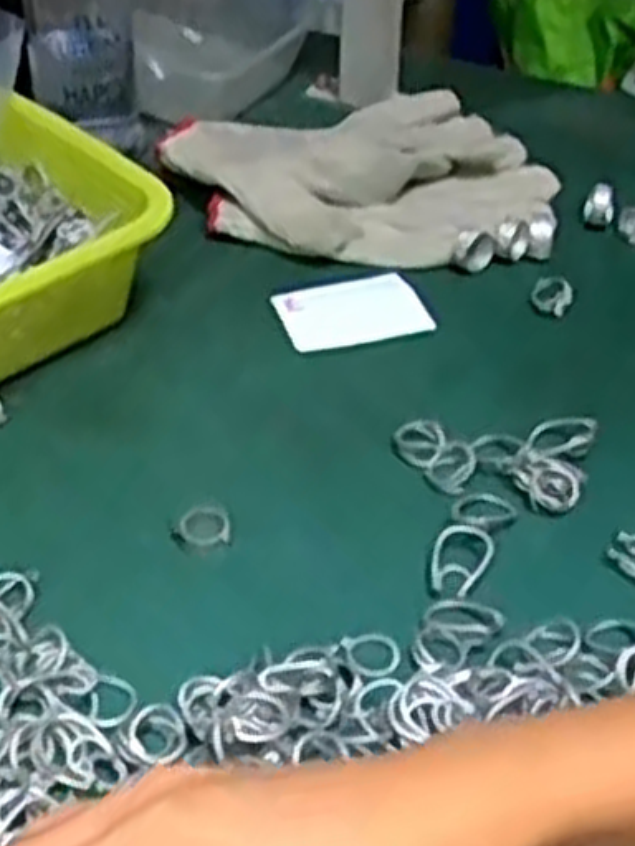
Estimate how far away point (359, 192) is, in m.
0.744
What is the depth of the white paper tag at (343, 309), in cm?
67.2
